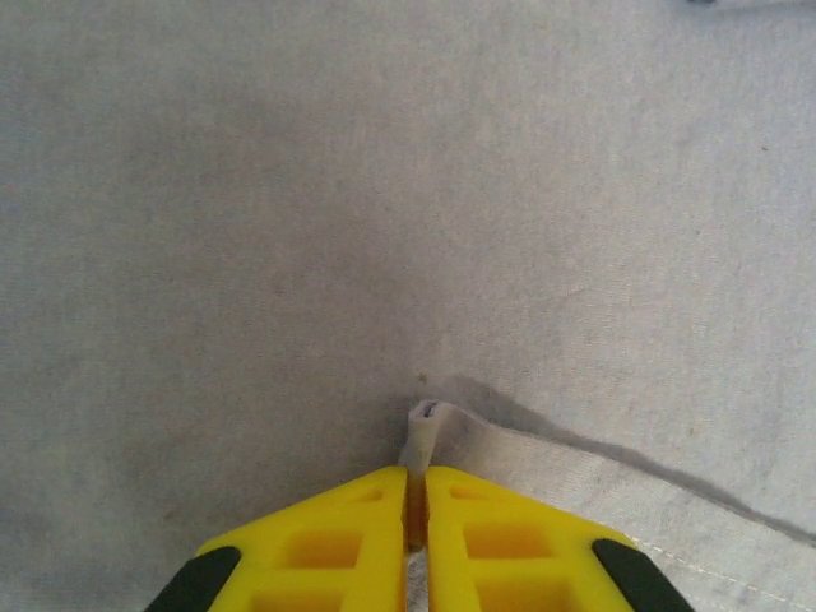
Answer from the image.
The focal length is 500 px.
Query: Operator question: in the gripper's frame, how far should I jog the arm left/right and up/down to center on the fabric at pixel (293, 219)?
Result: It's 2.3 centimetres left and 4.6 centimetres up in the gripper's frame.
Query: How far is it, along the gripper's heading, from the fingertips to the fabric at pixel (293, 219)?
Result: About 2.0 centimetres, forward only.
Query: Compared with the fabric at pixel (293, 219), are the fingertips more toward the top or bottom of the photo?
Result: The fingertips are closer to the bottom edge than the fabric at pixel (293, 219).
